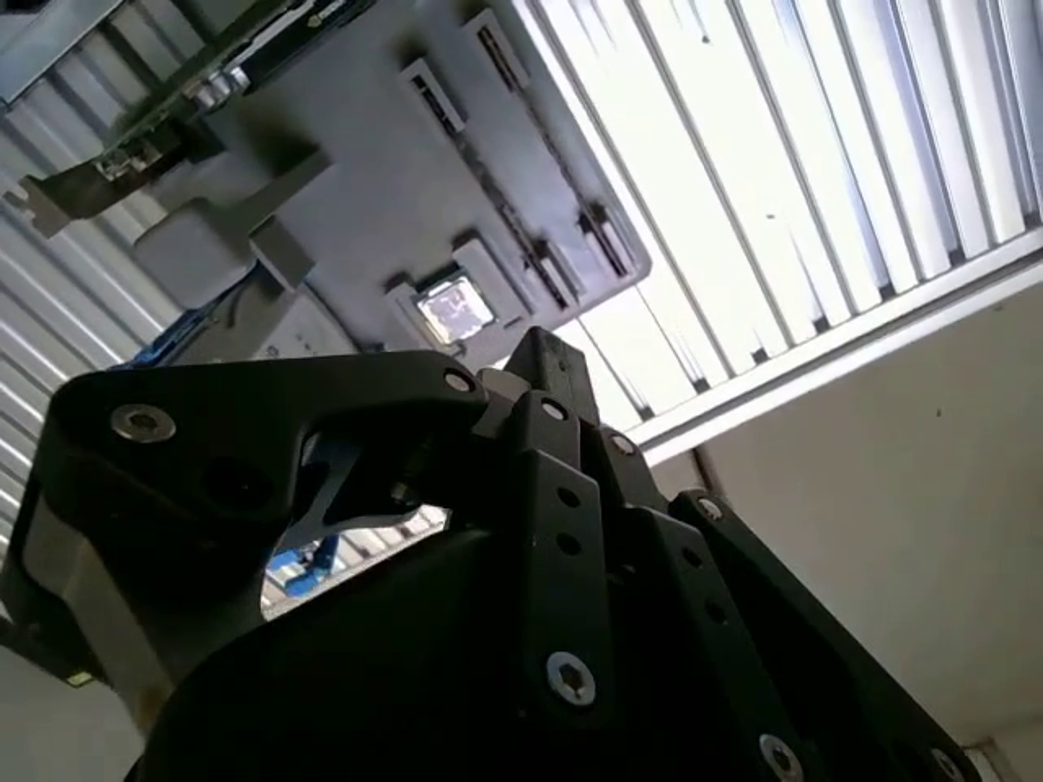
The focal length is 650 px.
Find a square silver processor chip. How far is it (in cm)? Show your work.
Position in the image: (453, 308)
Edge pixels: (428, 326), (480, 294)
Size in the image = sqrt((480 - 428)**2 + (326 - 294)**2) = 61 px
Actual size ~ 3.5 cm
Depth = focal length * actual size / size in the image = 650 * 3.5 / 61 = 37.3 cm
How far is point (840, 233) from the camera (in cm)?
35.8
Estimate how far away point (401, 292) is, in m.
0.360
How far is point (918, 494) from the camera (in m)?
1.219
